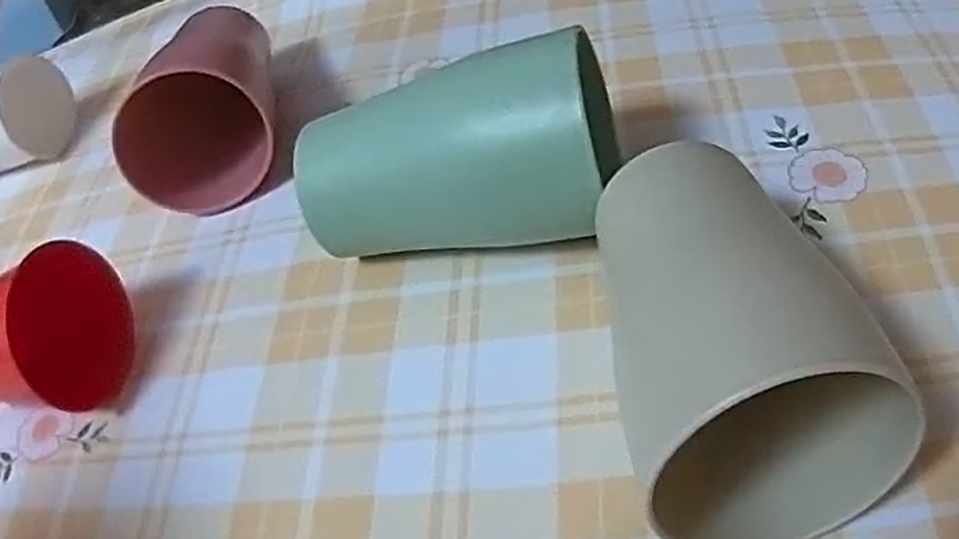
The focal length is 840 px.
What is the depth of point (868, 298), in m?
0.258
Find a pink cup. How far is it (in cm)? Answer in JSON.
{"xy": [197, 112], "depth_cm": 37.4}
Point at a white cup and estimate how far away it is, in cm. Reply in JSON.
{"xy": [19, 112], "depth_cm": 41.0}
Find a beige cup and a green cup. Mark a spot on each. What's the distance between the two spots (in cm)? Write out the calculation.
Beige cup: pixel (746, 348), depth ≈ 17.6 cm
Green cup: pixel (457, 146), depth ≈ 26.2 cm
Gap in the image plane ≈ 9.5 cm
Depth gap = 26.2 − 17.6 = 8.6 cm
Distance = √(gap in the image plane² + depth gap²) = √(9.5² + 8.6²) = 12.8 cm
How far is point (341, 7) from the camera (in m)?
0.456
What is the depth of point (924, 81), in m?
0.317
